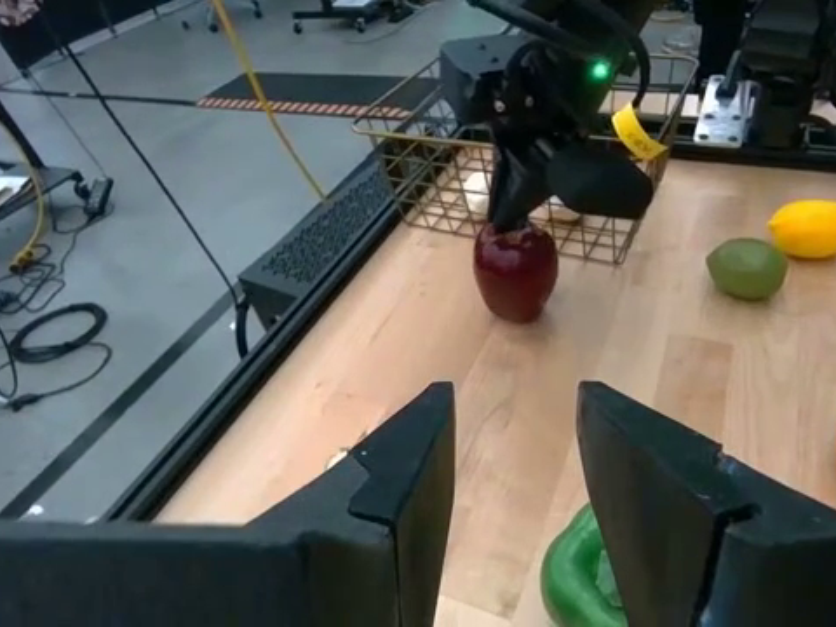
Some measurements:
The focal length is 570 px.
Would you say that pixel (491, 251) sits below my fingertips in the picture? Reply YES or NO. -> NO
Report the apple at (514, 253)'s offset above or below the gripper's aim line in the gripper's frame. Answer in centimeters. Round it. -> 5 cm down
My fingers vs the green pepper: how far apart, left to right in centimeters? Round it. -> 4 cm to the right
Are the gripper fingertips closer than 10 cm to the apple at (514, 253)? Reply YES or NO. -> NO
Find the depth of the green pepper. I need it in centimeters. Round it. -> about 26 cm
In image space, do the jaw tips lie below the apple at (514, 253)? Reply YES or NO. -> YES
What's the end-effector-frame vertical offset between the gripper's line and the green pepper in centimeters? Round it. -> 14 cm down
